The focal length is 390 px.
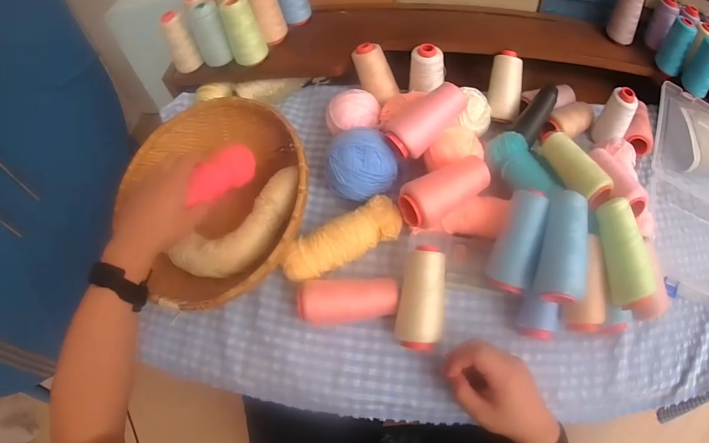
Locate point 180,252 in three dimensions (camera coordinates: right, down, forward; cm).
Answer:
(-22.2, 4.2, 46.0)

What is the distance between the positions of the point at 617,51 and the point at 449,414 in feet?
2.021

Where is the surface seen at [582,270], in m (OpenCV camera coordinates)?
(0.233, 0.053, 0.343)

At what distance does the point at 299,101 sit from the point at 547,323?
0.499m

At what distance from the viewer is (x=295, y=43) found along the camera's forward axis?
22.88 inches

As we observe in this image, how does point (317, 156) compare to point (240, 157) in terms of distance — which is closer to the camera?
point (240, 157)

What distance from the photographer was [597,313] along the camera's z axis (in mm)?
360

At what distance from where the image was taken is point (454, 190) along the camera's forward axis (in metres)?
0.408

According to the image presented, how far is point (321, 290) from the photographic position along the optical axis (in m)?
0.424

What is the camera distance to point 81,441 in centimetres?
25.0

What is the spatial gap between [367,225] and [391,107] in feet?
0.581

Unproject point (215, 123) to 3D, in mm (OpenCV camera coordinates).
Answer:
(-215, -151, 559)

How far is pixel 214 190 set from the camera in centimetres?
46.1

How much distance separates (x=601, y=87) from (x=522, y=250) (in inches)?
14.55

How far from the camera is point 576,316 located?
368 mm

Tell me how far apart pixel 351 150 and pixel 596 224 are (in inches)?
11.80

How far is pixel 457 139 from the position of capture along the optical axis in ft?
1.532

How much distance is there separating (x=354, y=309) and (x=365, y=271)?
7.0cm

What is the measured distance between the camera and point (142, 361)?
45.1 cm
